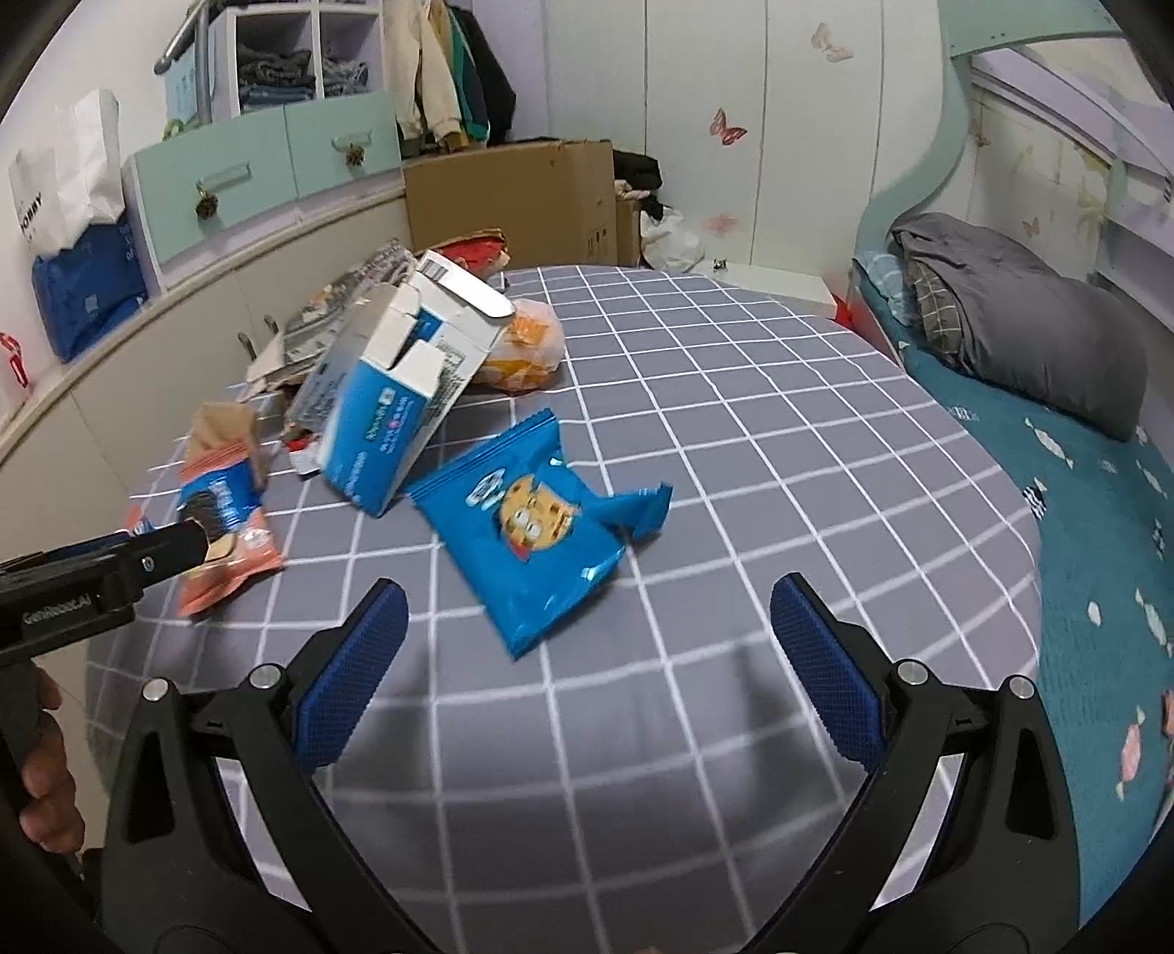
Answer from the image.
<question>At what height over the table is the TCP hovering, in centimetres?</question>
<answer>2.9 cm</answer>
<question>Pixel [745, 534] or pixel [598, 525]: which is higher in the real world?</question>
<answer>pixel [598, 525]</answer>
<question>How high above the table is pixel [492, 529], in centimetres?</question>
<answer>2.1 cm</answer>
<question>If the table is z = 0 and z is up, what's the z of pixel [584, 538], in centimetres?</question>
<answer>2.4 cm</answer>
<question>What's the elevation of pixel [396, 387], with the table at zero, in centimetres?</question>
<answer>4.9 cm</answer>
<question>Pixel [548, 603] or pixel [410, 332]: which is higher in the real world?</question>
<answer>pixel [410, 332]</answer>
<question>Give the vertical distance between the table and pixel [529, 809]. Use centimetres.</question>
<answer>0.0 cm</answer>
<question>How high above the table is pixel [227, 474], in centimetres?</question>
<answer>2.4 cm</answer>
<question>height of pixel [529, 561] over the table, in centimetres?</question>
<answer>2.0 cm</answer>
